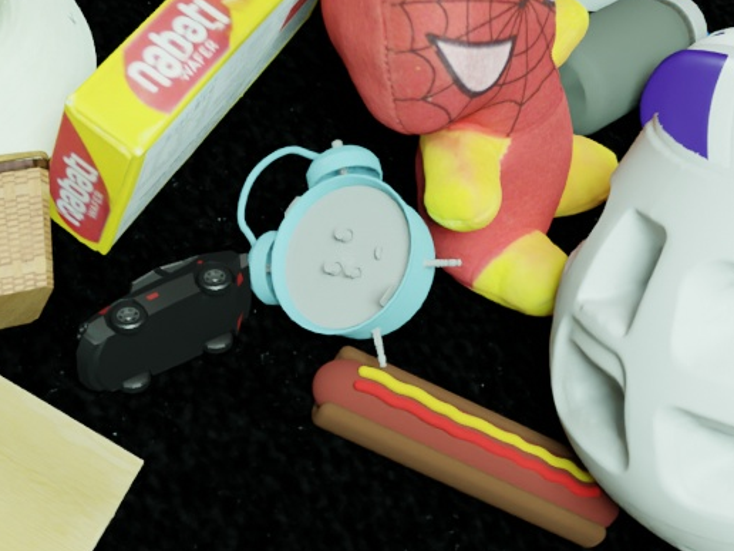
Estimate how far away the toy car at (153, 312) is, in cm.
58.7
